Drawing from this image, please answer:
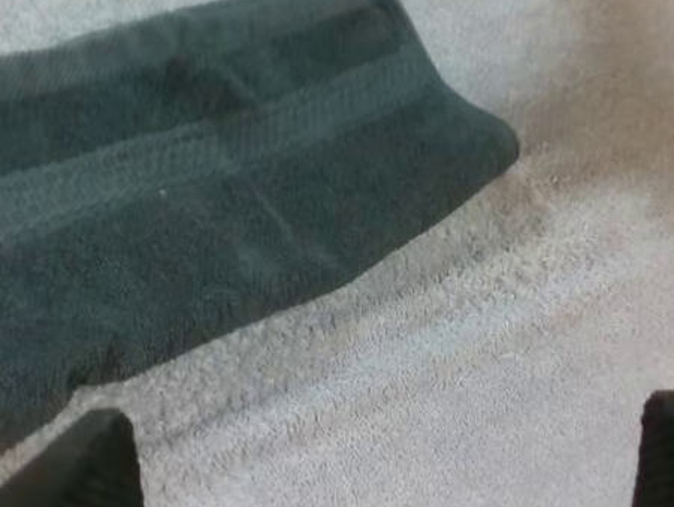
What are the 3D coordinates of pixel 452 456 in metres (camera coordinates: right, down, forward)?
(0.052, 0.092, 0.412)

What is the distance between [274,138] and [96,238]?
0.099 meters

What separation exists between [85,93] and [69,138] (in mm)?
23

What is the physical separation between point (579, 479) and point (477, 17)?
0.257m

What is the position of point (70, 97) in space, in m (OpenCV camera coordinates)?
(-0.111, -0.065, 0.384)

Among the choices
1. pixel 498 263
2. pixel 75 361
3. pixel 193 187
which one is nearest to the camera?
pixel 75 361

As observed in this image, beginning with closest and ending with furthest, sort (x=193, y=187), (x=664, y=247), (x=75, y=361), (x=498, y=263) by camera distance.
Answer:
(x=75, y=361) < (x=193, y=187) < (x=498, y=263) < (x=664, y=247)

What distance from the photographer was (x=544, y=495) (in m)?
0.429

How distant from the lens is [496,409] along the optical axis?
43.2 cm

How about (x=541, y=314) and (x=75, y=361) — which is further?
(x=541, y=314)

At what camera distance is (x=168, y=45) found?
1.360ft

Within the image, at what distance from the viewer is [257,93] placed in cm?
42.8

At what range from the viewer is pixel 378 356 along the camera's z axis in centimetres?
41.1

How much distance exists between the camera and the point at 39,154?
37.0 centimetres

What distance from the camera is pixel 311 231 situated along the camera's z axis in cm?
41.6

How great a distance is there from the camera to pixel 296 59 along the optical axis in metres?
0.445

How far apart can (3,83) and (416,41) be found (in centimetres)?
21.5

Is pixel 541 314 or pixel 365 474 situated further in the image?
pixel 541 314

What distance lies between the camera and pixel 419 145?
0.463 metres

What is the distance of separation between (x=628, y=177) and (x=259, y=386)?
0.885ft

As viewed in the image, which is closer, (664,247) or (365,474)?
(365,474)

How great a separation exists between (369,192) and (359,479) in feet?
0.444

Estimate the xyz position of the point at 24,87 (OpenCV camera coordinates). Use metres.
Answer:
(-0.128, -0.068, 0.376)
